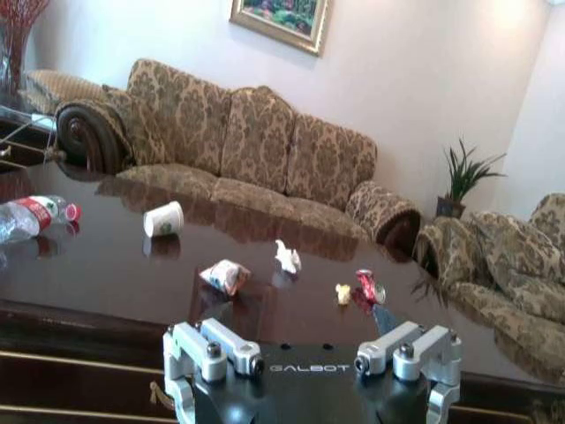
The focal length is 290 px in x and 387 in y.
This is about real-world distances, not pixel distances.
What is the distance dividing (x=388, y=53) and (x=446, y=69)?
61.5 cm

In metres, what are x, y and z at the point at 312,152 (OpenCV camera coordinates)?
(0.219, -0.390, 2.382)

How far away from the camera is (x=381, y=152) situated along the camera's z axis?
111.64 inches

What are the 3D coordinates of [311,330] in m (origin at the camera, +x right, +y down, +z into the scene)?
(0.061, 0.207, 0.682)

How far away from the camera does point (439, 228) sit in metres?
1.76

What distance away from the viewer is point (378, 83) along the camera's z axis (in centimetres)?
271.2

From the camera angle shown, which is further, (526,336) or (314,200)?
(314,200)

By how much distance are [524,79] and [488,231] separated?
6.871 feet

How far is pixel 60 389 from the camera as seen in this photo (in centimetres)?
58.2

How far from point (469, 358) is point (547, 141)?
9.711 feet

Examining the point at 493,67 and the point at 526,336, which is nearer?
the point at 526,336

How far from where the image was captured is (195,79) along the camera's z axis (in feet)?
7.26

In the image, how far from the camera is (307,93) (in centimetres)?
263.0

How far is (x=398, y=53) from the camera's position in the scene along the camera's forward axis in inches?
105.92

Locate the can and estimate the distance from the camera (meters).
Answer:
(365, 287), 0.935 meters

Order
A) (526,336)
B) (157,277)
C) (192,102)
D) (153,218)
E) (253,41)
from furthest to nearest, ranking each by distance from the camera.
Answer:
1. (253,41)
2. (192,102)
3. (526,336)
4. (153,218)
5. (157,277)

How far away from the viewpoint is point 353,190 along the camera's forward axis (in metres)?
2.47

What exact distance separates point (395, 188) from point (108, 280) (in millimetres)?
2718
